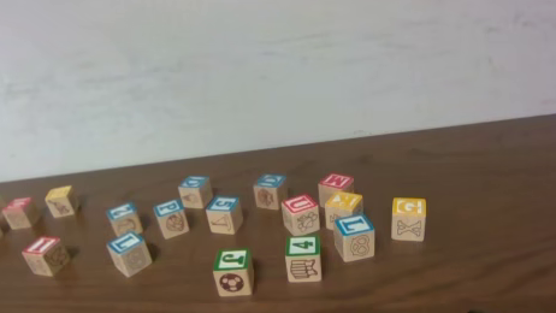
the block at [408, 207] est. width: 2.9 cm.
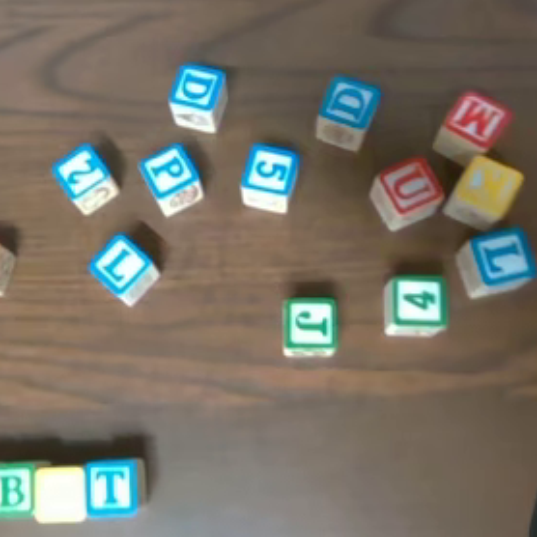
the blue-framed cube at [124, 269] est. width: 3.6 cm.
